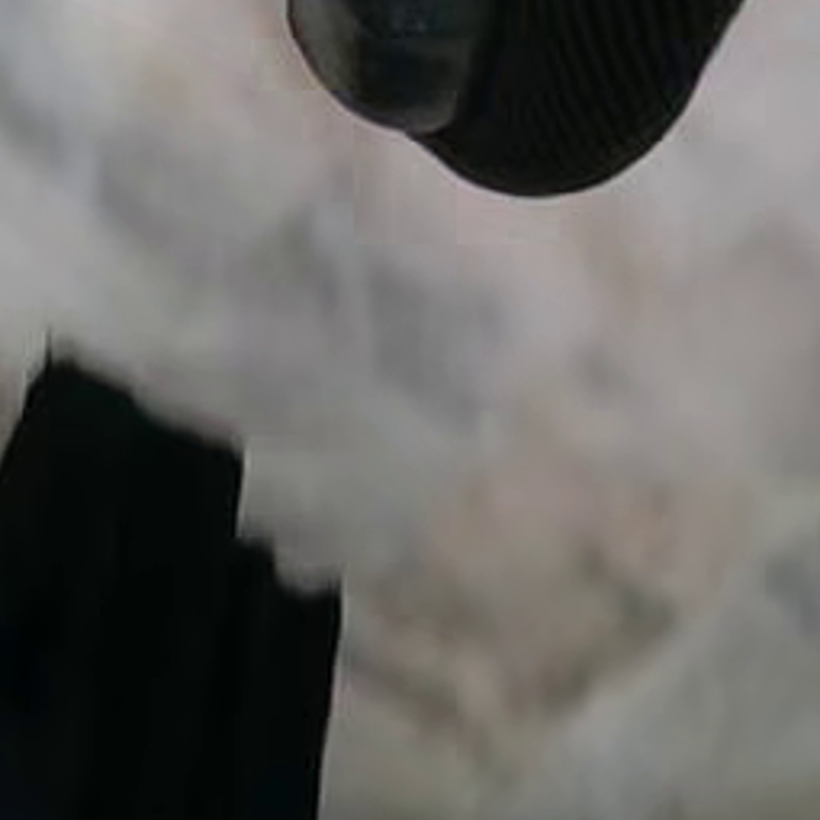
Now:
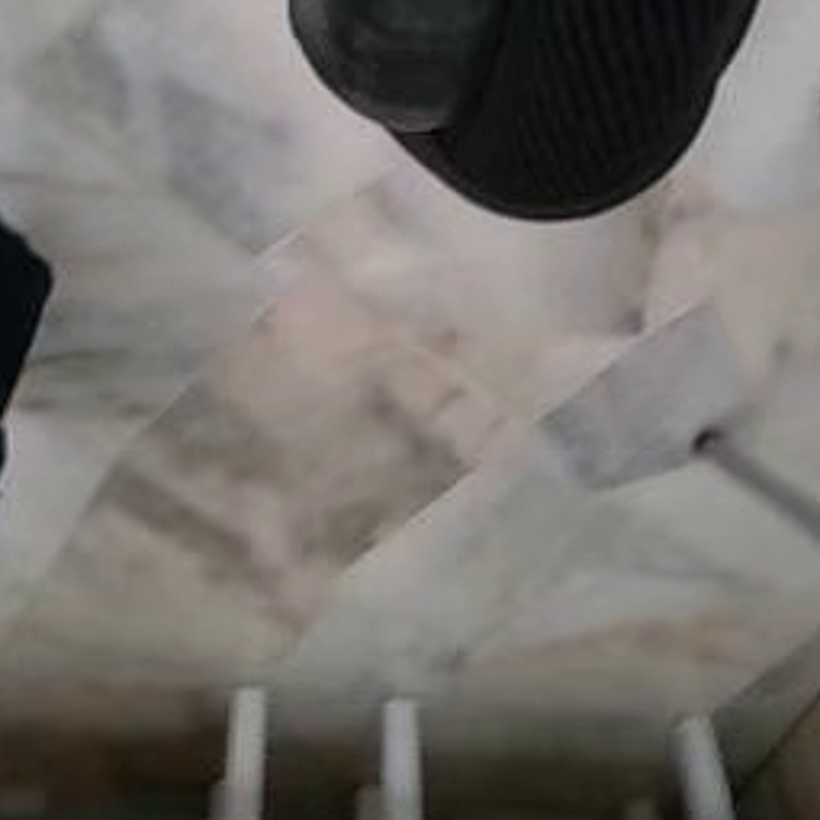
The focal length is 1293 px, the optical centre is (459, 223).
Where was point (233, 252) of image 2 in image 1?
[441, 426]
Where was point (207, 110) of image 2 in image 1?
[415, 296]
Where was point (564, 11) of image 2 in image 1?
on the gripper
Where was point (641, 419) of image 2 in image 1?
out of view
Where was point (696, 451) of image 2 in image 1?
out of view
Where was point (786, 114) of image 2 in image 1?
out of view
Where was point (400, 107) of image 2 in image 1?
on the gripper
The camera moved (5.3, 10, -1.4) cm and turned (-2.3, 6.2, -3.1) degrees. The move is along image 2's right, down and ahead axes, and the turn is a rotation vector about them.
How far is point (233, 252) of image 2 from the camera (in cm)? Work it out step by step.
Match in image 1: (441, 426)
Lens distortion: small
With the camera's turn undone = (441, 426) rotated by (2.3, -6.2, 3.1) degrees = (291, 369)
Parallax in y = 369 - 252 = 117 px
Pixels from centre = 369 - 223 = 146 px
Depth = (focal length × move down - pixels from centre × move ahead) / parallax = (1293 × 10 - 146 × (-1.4)) / 117 = (12930 - (-204.4)) / 117 = 13134.4 / 117 = 112.3 cm
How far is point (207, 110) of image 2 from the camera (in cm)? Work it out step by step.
Match in image 1: (415, 296)
Lens distortion: small
With the camera's turn undone = (415, 296) rotated by (2.3, -6.2, 3.1) degrees = (272, 238)
Parallax in y = 238 - 110 = 128 px
Pixels from centre = 238 - 223 = 15 px
Depth = (focal length × move down - pixels from centre × move ahead) / parallax = (1293 × 10 - 15 × (-1.4)) / 128 = (12930 - (-21)) / 128 = 12951 / 128 = 101.2 cm
